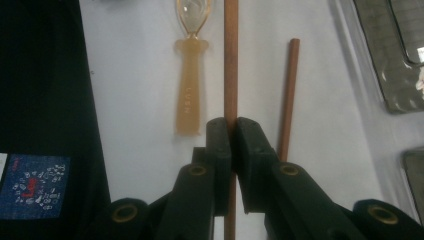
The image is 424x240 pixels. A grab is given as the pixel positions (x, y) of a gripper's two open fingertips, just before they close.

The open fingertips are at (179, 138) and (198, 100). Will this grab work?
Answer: No

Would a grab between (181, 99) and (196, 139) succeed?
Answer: No

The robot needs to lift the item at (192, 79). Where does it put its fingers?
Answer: [[167, 100], [210, 92]]

